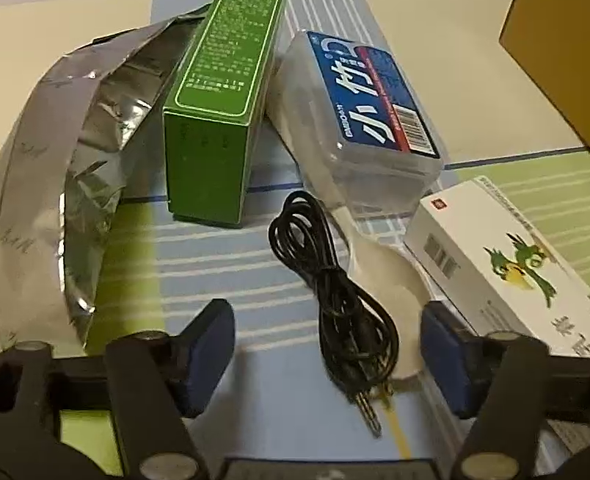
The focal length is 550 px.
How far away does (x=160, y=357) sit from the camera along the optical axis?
4.10 inches

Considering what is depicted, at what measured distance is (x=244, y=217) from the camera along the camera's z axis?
0.23 metres

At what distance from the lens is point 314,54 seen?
0.761 ft

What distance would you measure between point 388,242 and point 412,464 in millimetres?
167

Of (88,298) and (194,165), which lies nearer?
(88,298)

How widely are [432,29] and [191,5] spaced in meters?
0.16

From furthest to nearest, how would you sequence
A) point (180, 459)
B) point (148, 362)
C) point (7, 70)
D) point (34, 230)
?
1. point (7, 70)
2. point (34, 230)
3. point (148, 362)
4. point (180, 459)

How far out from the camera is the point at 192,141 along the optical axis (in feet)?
0.62

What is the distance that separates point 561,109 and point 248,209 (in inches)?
8.05

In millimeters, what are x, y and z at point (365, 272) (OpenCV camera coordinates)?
(26, 12, 202)

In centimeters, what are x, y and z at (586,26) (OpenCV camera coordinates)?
(16.4, -11.7, 26.0)

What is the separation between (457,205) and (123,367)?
0.482 ft

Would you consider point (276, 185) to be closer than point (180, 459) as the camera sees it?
No

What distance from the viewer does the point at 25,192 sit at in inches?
6.08

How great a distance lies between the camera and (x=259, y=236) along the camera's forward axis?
226mm

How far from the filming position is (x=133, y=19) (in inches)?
12.00

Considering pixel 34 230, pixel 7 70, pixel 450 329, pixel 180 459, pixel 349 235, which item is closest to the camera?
pixel 180 459

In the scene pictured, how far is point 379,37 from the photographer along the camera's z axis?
324mm

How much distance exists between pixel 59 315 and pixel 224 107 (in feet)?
0.29

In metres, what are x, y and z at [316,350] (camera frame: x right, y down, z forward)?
(0.008, 0.040, 0.197)

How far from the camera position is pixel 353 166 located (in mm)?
210

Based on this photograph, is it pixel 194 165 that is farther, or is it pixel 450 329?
pixel 194 165
